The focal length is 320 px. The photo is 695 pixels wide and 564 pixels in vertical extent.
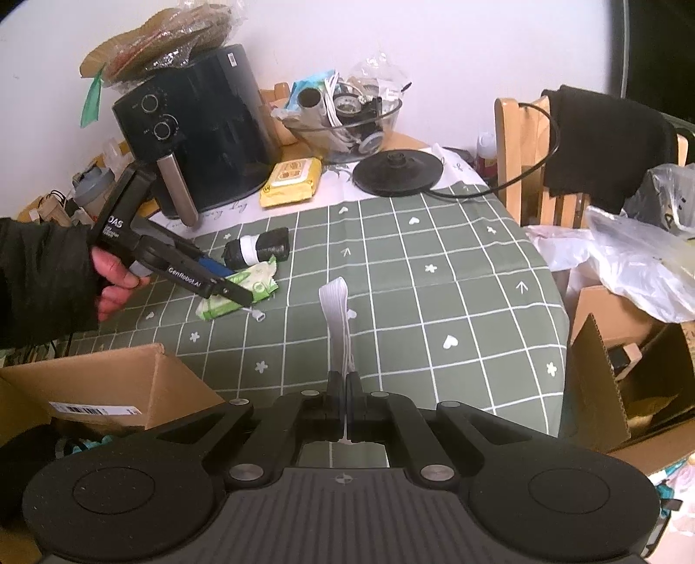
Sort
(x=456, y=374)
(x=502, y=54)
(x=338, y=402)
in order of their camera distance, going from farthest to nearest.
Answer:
(x=502, y=54)
(x=456, y=374)
(x=338, y=402)

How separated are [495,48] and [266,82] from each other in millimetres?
600

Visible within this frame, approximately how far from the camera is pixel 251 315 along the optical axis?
377 mm

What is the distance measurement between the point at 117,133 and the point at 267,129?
61.3 cm

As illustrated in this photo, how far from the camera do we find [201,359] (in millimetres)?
350

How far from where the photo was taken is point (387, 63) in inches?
20.63

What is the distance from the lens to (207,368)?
34.0cm

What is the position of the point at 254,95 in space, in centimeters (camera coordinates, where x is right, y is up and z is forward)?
(-16.7, 39.0, 51.0)

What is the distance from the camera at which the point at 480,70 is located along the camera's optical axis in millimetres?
630

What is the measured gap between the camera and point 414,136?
79.5 centimetres

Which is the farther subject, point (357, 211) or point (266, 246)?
point (357, 211)

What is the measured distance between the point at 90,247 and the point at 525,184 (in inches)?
23.59

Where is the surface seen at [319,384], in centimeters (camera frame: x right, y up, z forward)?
(-2.2, -7.8, 30.3)

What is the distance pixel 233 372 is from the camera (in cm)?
33.1

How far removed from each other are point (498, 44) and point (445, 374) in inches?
32.70

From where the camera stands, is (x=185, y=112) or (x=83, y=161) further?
(x=83, y=161)

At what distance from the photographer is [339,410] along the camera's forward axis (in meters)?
0.10

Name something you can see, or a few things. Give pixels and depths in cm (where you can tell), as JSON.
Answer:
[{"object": "white ribbed strip", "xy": [337, 313]}, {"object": "black air fryer", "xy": [204, 130], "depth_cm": 44.9}, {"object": "open cardboard box", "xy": [109, 391], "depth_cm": 17.5}, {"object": "yellow wipes pack", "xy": [292, 181], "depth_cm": 49.9}]
